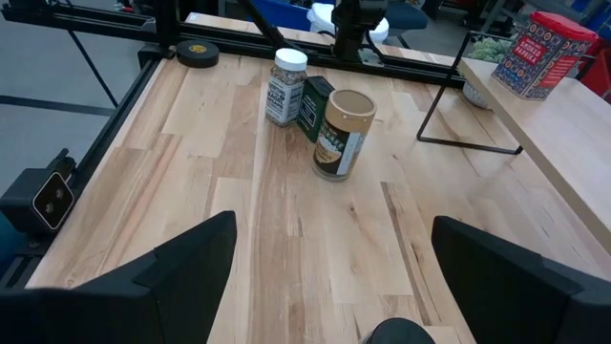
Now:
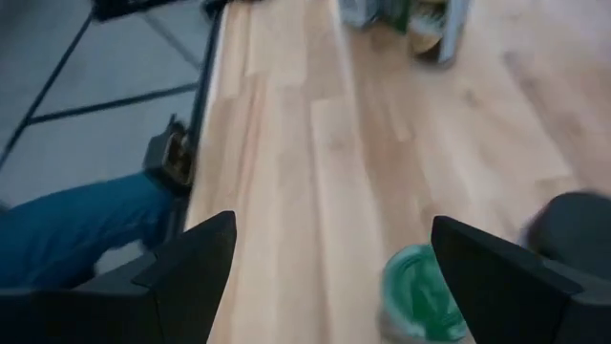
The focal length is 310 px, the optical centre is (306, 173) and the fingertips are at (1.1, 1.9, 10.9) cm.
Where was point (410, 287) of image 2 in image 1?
out of view
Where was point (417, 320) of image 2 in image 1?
out of view
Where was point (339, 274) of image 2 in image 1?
out of view
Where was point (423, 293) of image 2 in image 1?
out of view
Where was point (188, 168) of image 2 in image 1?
[63, 212]
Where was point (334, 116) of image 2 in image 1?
[236, 196]
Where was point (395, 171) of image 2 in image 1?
[277, 264]
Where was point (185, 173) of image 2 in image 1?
[56, 217]
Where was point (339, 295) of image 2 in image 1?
out of view
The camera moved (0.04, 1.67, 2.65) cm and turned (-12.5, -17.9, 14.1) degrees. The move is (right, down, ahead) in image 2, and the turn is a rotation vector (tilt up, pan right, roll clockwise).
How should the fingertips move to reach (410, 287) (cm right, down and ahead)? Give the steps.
Same point in image 1: out of view, so can't triangulate
Estimated depth ≈ 14.6 cm
Right of the camera = (x - centre x) · depth / focal length = (410 - 306) · 14.6 / 310 = 4.9 cm
Down from the camera = (y - centre y) · depth / focal length = (287 - 173) · 14.6 / 310 = 5.4 cm
Offset = (right, down, depth) - fingertips = (4.9, 5.4, 14.6) - (1.1, 1.9, 10.9) = (3.8, 3.5, 3.7) cm
Would the fingertips close on that exact spot? no
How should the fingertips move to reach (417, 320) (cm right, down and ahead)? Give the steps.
Same point in image 1: out of view, so can't triangulate
Estimated depth ≈ 13.7 cm
Right of the camera = (x - centre x) · depth / focal length = (417 - 306) · 13.7 / 310 = 4.9 cm
Down from the camera = (y - centre y) · depth / focal length = (320 - 173) · 13.7 / 310 = 6.5 cm
Offset = (right, down, depth) - fingertips = (4.9, 6.5, 13.7) - (1.1, 1.9, 10.9) = (3.8, 4.6, 2.8) cm
Would the fingertips close on that exact spot? no
